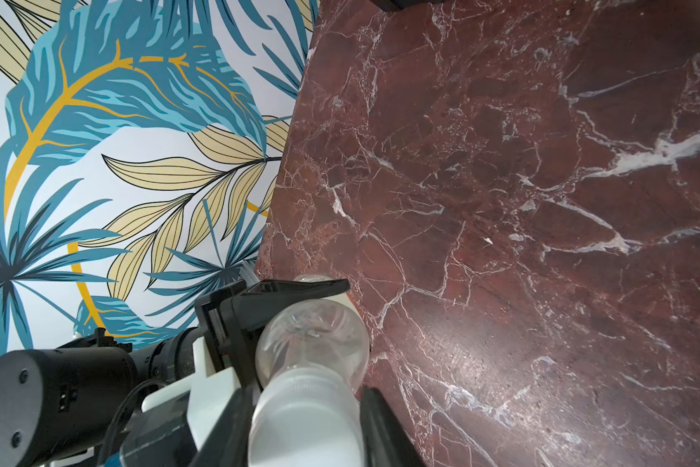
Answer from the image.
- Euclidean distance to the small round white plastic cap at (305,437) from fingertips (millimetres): 13
